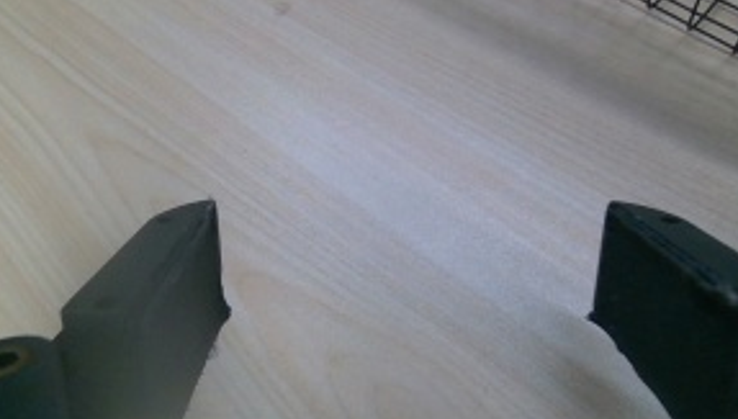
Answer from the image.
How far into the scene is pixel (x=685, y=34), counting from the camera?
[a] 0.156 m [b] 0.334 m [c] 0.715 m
a

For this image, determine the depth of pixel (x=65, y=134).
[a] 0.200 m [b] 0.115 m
a

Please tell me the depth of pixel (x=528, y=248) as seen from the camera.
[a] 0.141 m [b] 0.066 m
a

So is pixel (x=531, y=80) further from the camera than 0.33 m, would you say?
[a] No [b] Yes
a

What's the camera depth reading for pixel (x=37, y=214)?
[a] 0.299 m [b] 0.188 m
b

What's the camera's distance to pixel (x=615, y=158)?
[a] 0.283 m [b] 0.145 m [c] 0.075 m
b

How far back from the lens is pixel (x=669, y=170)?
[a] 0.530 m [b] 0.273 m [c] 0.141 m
c

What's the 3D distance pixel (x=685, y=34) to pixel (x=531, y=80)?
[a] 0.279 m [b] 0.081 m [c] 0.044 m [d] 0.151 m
c

